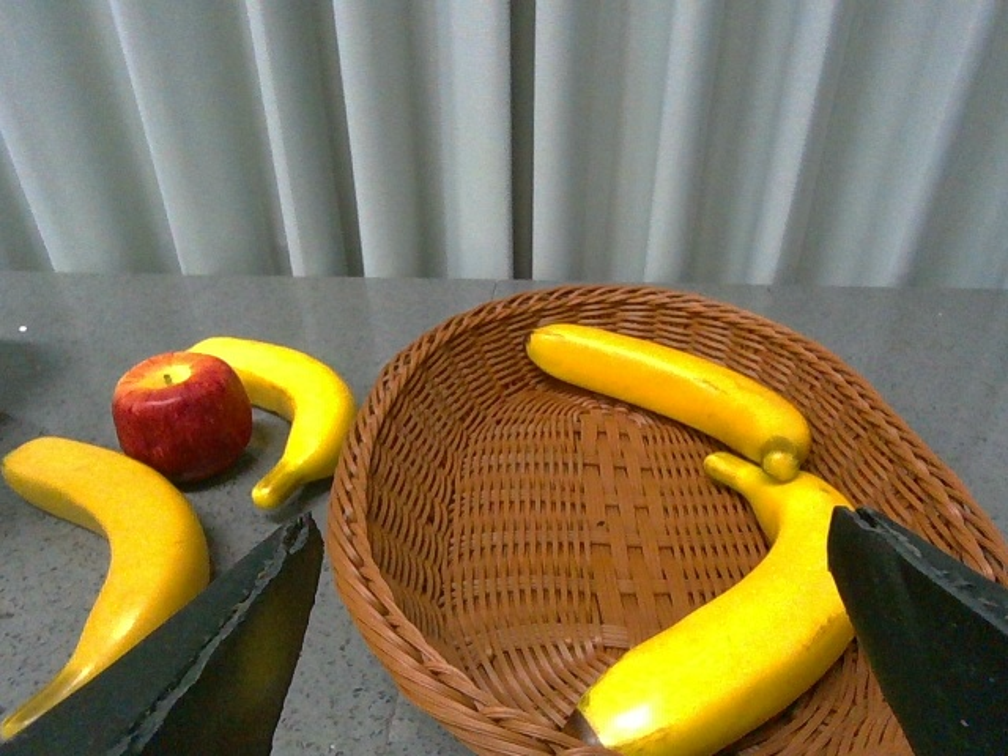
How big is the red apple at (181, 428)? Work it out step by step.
Physical size: about 7.6 cm
Opposite edges: (181, 352), (181, 481)
Size in the image = 481 - 352 = 129 px
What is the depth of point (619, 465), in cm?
35.7
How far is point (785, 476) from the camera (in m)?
0.293
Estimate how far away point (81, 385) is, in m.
0.465
